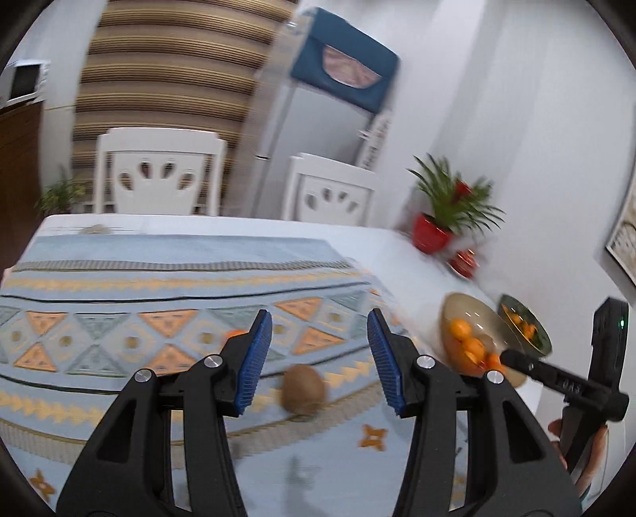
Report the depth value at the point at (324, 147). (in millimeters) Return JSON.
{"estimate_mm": 1171}
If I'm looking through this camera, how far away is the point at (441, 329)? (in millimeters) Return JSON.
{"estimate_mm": 401}
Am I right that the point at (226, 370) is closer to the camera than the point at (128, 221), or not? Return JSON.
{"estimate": true}
